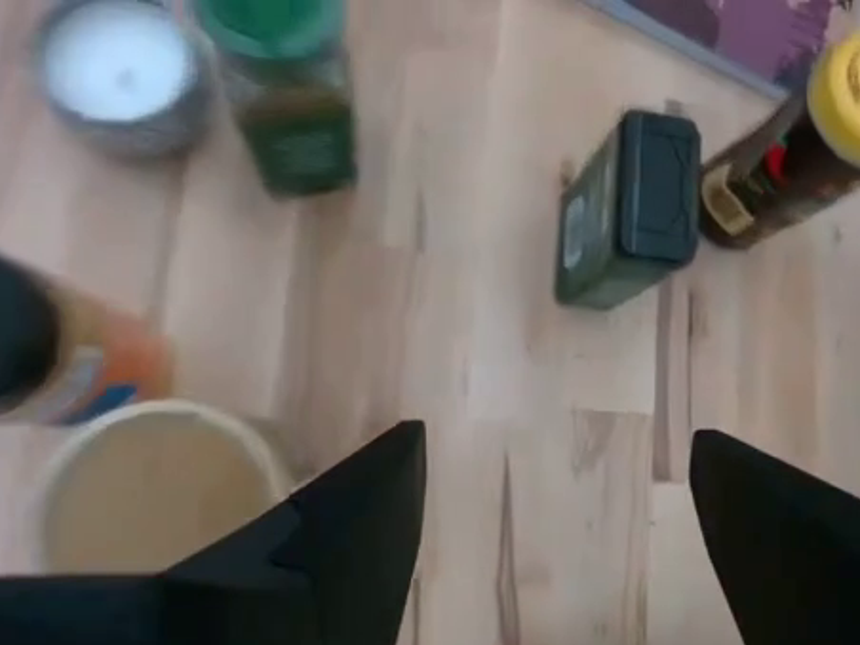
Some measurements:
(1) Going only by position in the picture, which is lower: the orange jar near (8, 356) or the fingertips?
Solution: the fingertips
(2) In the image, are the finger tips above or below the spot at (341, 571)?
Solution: above
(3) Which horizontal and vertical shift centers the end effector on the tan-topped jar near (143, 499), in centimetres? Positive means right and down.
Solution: [-10.1, 3.3]
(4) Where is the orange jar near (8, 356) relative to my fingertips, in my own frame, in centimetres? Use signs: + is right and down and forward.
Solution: [-13.3, -0.1, 4.3]
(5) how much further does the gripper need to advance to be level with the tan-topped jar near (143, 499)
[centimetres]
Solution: 3.3
